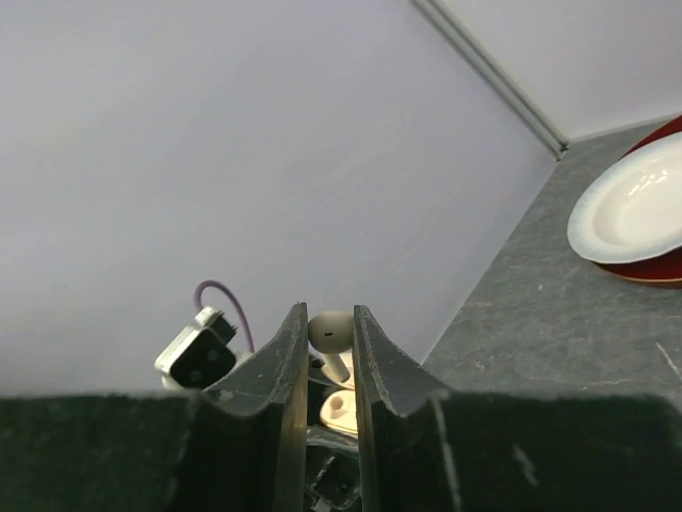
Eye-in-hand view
Input: whats closer to the camera the spot at pixel x=190, y=346 or the spot at pixel x=399, y=298
Output: The spot at pixel x=190, y=346
Input: How far back from the lens is the spot at pixel x=32, y=197?
Output: 62.5 cm
Input: Which is nearer in depth, the spot at pixel x=653, y=258 or the spot at pixel x=474, y=362?
Output: The spot at pixel x=653, y=258
Input: How far away from the viewer does the spot at pixel x=654, y=272 sit?
Output: 47.2 cm
